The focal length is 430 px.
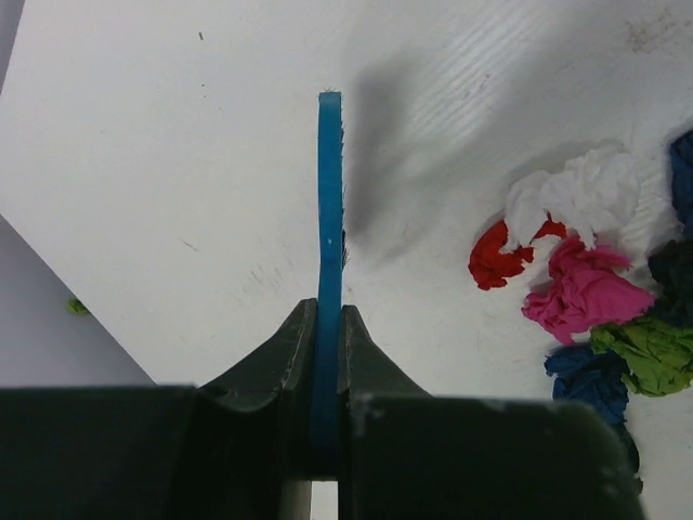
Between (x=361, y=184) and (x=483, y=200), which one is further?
(x=361, y=184)

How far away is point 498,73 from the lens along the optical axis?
186mm

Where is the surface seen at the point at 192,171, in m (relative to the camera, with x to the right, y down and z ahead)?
(-0.104, -0.064, 0.291)

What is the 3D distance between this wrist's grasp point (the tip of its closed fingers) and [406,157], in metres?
0.109

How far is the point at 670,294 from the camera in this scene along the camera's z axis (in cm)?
18.2

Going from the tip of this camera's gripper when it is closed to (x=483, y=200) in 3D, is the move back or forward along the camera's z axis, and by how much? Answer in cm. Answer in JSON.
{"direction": "forward", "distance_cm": 6.5}

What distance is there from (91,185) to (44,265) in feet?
0.695

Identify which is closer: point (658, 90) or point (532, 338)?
point (658, 90)

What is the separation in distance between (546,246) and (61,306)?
1.669 ft

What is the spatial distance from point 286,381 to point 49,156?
378 millimetres

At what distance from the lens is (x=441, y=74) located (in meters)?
0.196

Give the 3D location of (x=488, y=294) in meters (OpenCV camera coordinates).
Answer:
(0.081, 0.016, 0.238)

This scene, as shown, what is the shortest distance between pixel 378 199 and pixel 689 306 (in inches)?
5.86

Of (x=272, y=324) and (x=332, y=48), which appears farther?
(x=272, y=324)

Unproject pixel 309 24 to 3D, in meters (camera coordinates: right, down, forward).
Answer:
(-0.018, -0.120, 0.212)

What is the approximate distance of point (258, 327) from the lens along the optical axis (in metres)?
0.336

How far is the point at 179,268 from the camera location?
345 mm

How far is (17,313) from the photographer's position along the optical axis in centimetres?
45.3

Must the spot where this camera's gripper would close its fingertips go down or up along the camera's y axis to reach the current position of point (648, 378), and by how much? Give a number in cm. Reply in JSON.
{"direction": "down", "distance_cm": 3.6}

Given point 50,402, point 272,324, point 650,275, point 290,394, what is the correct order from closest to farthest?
point 50,402 → point 290,394 → point 650,275 → point 272,324

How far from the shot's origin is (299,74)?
8.89 inches

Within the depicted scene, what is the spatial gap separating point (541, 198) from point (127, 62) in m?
0.263

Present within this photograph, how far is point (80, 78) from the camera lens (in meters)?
0.296

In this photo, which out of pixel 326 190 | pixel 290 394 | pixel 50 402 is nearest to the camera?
pixel 50 402

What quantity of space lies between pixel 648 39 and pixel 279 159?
0.183 metres

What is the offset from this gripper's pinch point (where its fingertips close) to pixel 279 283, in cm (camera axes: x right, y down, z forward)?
(-4.1, -0.4, 15.4)

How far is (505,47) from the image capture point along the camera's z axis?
0.592 feet
